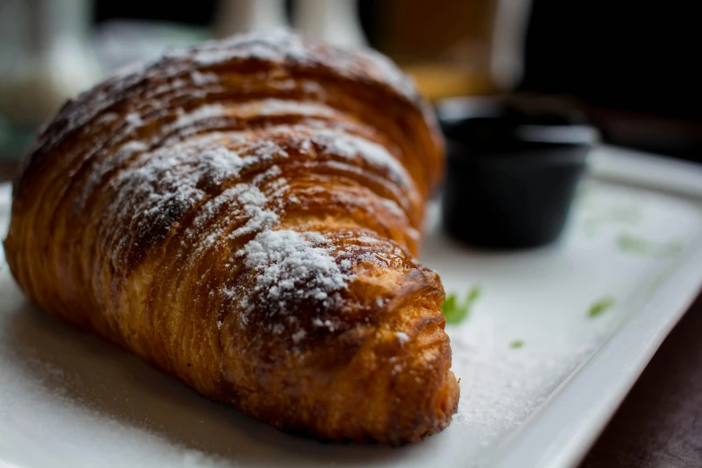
> need width of the black ceramic ramekin
Use millimeters. Reply in plain English.
Maybe 53 mm.
> Looking at the croissant at (252, 232), how wide is it? Use millimeters. Reply in plain English.
About 92 mm across.
> What depth would a depth sensor at the camera report for the black ceramic ramekin? Use millimeters. Reply in plain English.
Approximately 378 mm.
> How far apart, point to point, are the green herb fleck at (647, 247) and the croissant at (252, 232)? Use millimeters. Reply in plain English.
Roughly 164 mm.
> Need the green herb fleck at (647, 247)'s length. Use millimeters. Reply in plain English.
around 22 mm
